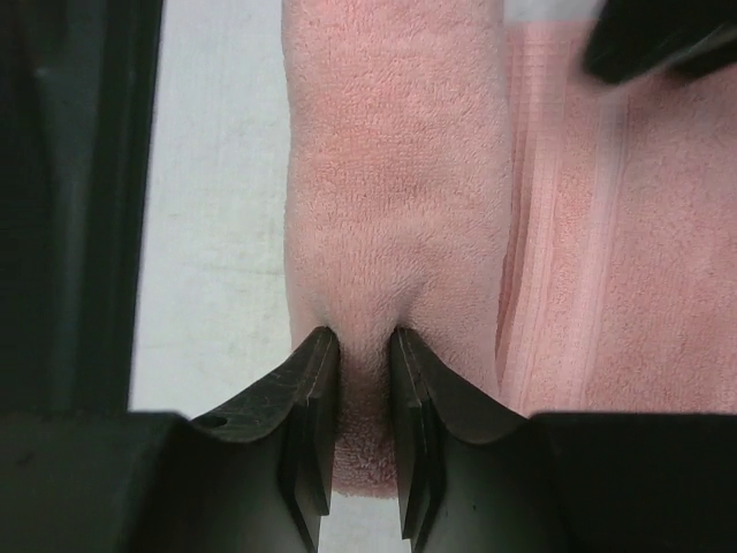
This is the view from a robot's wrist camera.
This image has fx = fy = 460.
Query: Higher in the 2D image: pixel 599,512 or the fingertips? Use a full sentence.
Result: In the 2D image, the fingertips appear higher than pixel 599,512.
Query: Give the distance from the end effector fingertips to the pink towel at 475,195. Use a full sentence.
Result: The straight-line distance between the gripper tips and the pink towel at 475,195 is 0.057 m.
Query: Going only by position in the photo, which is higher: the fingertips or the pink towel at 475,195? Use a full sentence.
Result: In the photo, the pink towel at 475,195 appears higher than the fingertips.
